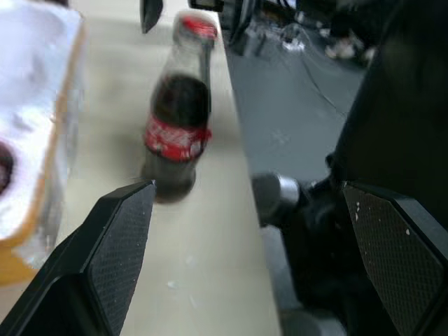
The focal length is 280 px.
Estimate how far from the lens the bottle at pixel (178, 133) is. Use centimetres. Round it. The bottle at pixel (178, 133) sits about 21 centimetres away.
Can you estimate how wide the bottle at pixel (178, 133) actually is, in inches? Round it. My estimate is 2 inches.
